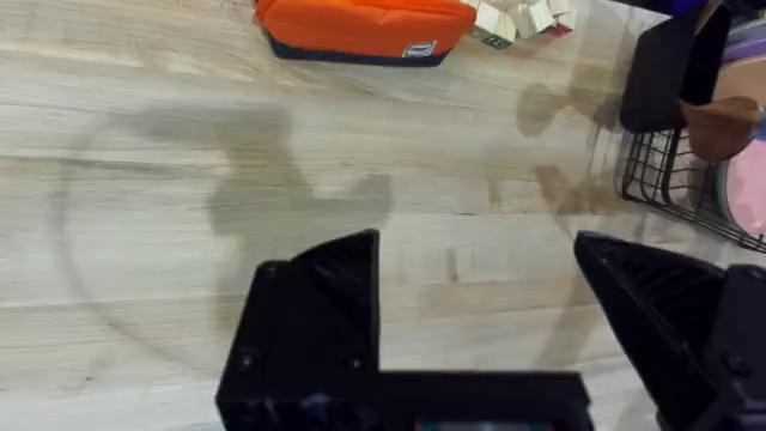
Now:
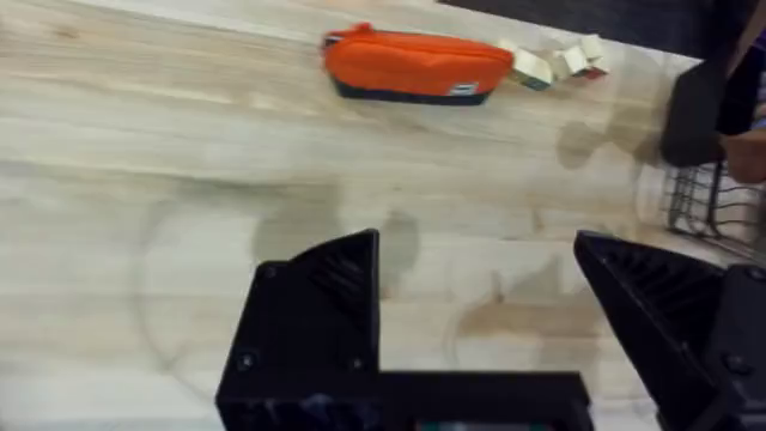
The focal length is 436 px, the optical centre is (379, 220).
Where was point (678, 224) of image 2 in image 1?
[630, 190]
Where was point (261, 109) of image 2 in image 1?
[179, 74]
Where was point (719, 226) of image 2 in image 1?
[670, 192]
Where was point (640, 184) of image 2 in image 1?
[597, 150]
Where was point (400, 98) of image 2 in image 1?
[346, 59]
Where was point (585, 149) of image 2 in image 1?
[546, 114]
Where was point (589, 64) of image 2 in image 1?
[554, 20]
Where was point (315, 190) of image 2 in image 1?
[251, 170]
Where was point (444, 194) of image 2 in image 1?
[398, 168]
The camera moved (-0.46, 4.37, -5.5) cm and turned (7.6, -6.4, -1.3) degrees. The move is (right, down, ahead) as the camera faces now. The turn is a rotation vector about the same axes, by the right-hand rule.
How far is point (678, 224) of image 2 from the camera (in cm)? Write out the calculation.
In image 1: (630, 190)
Lens distortion: small
Corrected for the turn = (630, 190) rotated by (-7.6, 6.4, 1.3) degrees = (700, 255)
Disparity in y = 255 - 224 = 31 px
Pixels from centre = 255 - 220 = 35 px
Depth = (focal length * move down - pixels from centre * move ahead) / disparity = (436 * 4.37 - 35 * (-5.5)) / 31 = (1905.32 - (-192.5)) / 31 = 2097.82 / 31 = 67.7 cm
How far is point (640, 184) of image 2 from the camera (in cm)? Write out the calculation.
In image 1: (597, 150)
Lens distortion: small
Corrected for the turn = (597, 150) rotated by (-7.6, 6.4, 1.3) degrees = (660, 212)
Disparity in y = 212 - 184 = 28 px
Pixels from centre = 212 - 220 = -8 px
Depth = (focal length * move down - pixels from centre * move ahead) / disparity = (436 * 4.37 - (-8) * (-5.5)) / 28 = (1905.32 - 44) / 28 = 1861.32 / 28 = 66.5 cm
